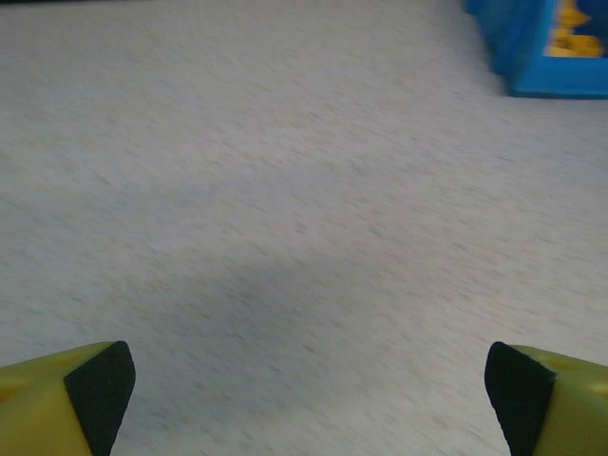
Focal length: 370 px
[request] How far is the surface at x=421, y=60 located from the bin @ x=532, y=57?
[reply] 12.8 cm.
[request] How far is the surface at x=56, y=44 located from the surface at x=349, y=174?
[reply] 40.9 cm.
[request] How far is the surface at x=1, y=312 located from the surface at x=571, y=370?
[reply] 34.9 cm.
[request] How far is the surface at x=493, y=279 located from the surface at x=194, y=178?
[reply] 27.8 cm.
